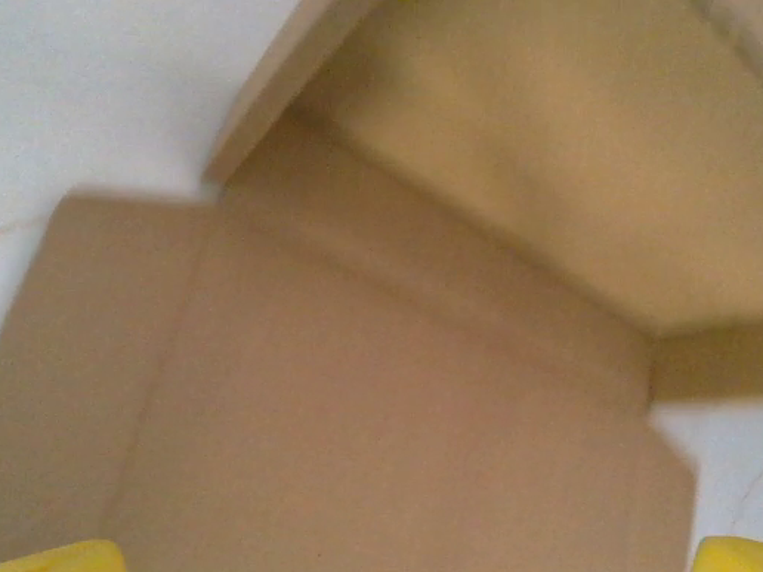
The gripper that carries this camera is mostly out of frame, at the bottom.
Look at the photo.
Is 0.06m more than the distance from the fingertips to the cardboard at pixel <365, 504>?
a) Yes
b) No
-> b
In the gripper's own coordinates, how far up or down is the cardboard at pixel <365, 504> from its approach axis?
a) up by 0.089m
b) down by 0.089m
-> b
